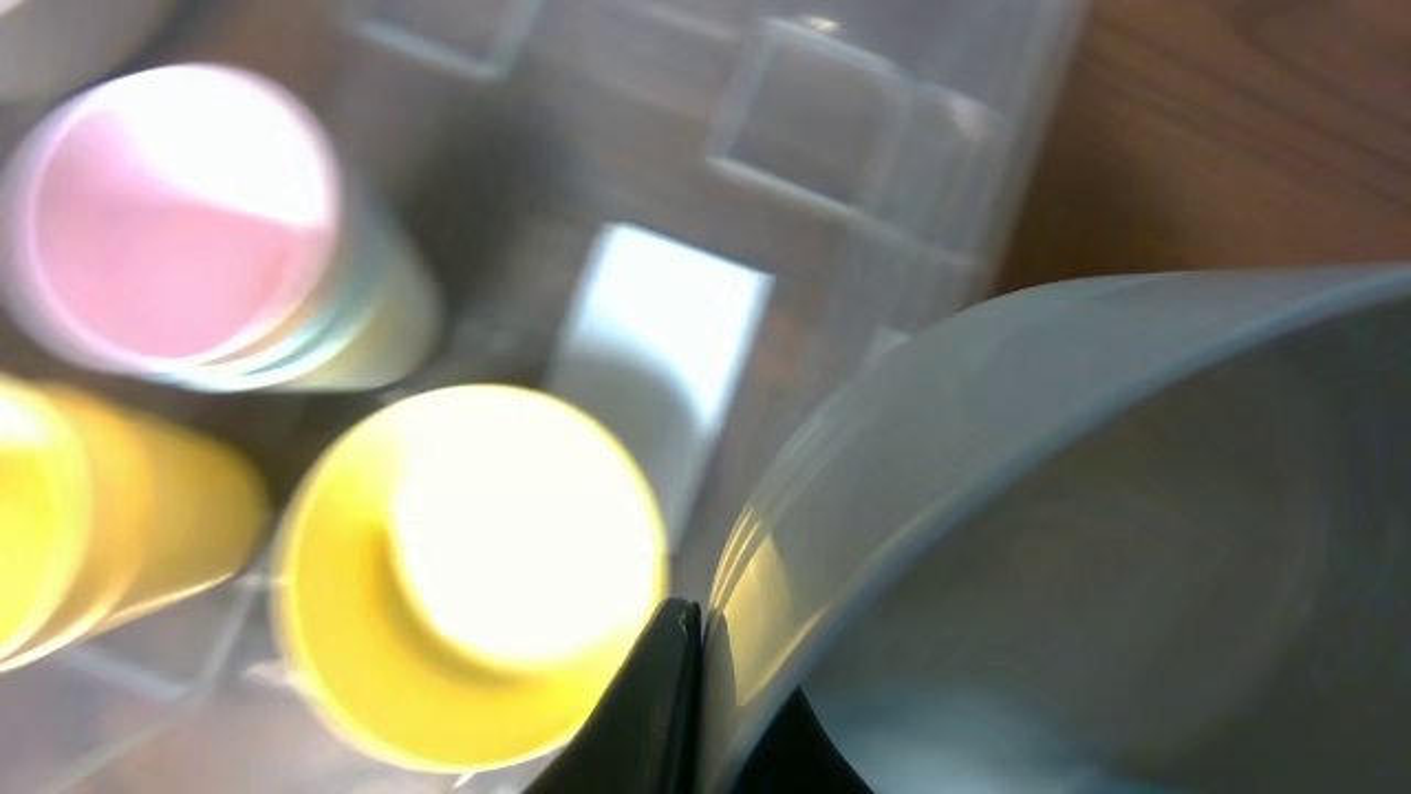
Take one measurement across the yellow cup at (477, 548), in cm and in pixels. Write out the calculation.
Real size ~ 13.1 cm
Edges: (353, 743), (570, 406)
Apparent size = sqrt((570 - 353)**2 + (743 - 406)**2) = 401 px
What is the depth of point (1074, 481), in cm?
11.6
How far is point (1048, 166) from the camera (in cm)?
32.3
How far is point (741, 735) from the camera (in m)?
0.062
